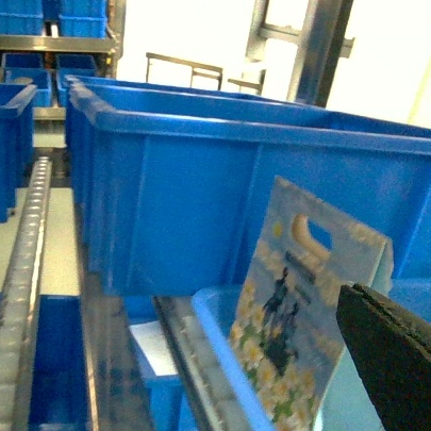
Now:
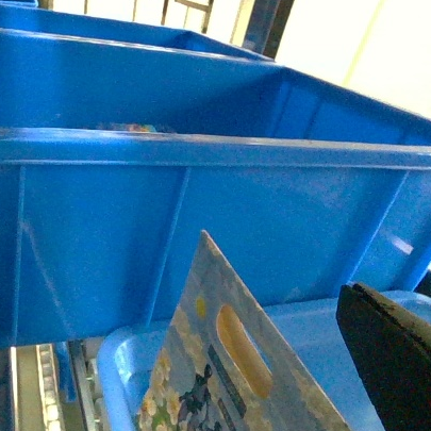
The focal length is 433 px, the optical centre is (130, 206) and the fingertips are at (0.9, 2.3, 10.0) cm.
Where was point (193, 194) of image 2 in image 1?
[264, 168]
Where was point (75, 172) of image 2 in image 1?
[182, 144]
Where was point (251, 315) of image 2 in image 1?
[315, 209]
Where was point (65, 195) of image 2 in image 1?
[174, 161]
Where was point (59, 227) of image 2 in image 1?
[168, 190]
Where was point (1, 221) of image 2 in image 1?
[129, 180]
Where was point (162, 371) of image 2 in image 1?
[247, 297]
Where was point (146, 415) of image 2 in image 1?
[235, 340]
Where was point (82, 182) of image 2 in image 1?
[186, 152]
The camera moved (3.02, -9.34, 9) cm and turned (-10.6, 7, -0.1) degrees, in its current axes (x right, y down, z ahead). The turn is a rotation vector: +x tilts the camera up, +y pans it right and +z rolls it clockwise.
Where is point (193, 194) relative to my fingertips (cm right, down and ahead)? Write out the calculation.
In image 1: (264, 168)
Lens distortion: small
Corrected for the turn = (264, 168) rotated by (10.6, -7, 0.1) degrees = (211, 88)
Shift in y = 88 - 194 = -106 px
Pixels from centre = 88 - 206 = -118 px
Depth = (focal length * move down - pixels from centre * move ahead) / shift = (433 * (-9.34) - (-118) * 9) / (-106) = (-4044.22 - (-1062)) / (-106) = -2982.22 / (-106) = 28.1 cm
Right of the camera = (x - centre x) * depth / focal length = (193 - 130) * 28.1 / 433 = 4.1 cm
Down from the camera = (y - centre y) * depth / focal length = (194 - 206) * 28.1 / 433 = -0.8 cm
Offset = (right, down, depth) - fingertips = (4.1, -0.8, 28.1) - (0.9, 2.3, 10.0) = (3.2, -3.1, 18.1) cm
Between the fingers? no
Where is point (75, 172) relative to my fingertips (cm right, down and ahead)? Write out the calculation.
In image 1: (182, 144)
Lens distortion: small
Corrected for the turn = (182, 144) rotated by (10.6, -7, 0.1) degrees = (130, 60)
Shift in y = 60 - 172 = -112 px
Pixels from centre = 60 - 206 = -146 px
Depth = (focal length * move down - pixels from centre * move ahead) / shift = (433 * (-9.34) - (-146) * 9) / (-112) = (-4044.22 - (-1314)) / (-112) = -2730.22 / (-112) = 24.4 cm
Right of the camera = (x - centre x) * depth / focal length = (75 - 130) * 24.4 / 433 = -3.1 cm
Down from the camera = (y - centre y) * depth / focal length = (172 - 206) * 24.4 / 433 = -1.9 cm
Offset = (right, down, depth) - fingertips = (-3.1, -1.9, 24.4) - (0.9, 2.3, 10.0) = (-4.0, -4.2, 14.4) cm
Between the fingers? no
